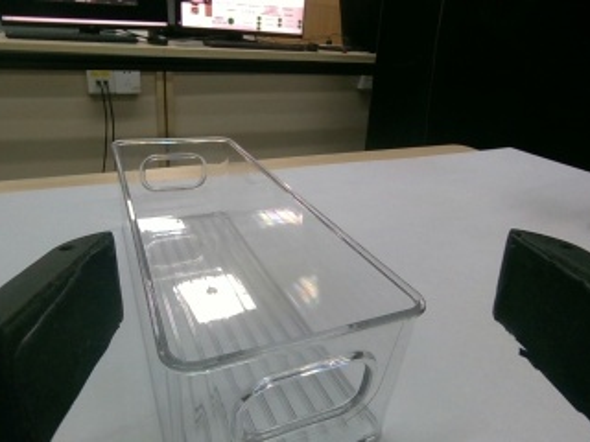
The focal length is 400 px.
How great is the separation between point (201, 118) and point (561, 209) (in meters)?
1.36

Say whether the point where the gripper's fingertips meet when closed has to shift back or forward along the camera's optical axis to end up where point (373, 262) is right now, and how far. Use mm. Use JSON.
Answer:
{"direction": "forward", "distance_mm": 63}

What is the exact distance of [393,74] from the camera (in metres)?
1.49

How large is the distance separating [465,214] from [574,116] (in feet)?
3.67

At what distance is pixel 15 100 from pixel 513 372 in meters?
1.47

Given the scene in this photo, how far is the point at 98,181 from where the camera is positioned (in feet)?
1.64

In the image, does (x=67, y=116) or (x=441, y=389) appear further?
(x=67, y=116)

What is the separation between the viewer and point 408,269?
320 millimetres

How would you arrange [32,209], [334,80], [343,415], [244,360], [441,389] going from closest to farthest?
1. [244,360]
2. [343,415]
3. [441,389]
4. [32,209]
5. [334,80]

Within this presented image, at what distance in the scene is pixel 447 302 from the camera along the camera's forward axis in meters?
0.28

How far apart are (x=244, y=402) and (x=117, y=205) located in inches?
11.82

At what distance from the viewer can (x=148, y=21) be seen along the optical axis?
5.263ft

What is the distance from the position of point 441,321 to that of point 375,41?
2.20m

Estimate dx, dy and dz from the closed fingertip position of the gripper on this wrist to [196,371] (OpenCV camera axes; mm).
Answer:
(-31, 37, 3)

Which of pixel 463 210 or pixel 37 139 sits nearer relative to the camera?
pixel 463 210

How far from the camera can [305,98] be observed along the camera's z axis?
70.92 inches

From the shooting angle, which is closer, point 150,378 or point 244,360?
point 244,360

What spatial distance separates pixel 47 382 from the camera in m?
0.06

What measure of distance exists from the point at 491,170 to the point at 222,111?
1.24 meters

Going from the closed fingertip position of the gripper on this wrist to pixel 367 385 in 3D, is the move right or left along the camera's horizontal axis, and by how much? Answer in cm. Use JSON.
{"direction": "right", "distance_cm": 2.7}

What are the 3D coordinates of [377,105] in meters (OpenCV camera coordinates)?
(0.304, -0.431, 1.518)

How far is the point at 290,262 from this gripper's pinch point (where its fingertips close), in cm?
14.3

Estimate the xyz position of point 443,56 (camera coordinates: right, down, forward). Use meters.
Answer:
(0.545, -0.609, 1.509)

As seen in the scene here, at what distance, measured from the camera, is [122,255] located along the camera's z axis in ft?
1.00

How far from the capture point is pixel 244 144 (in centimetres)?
173.6

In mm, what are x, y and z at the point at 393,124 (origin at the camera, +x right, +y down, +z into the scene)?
(379, -375, 1578)

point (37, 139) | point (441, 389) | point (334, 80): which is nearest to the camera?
point (441, 389)
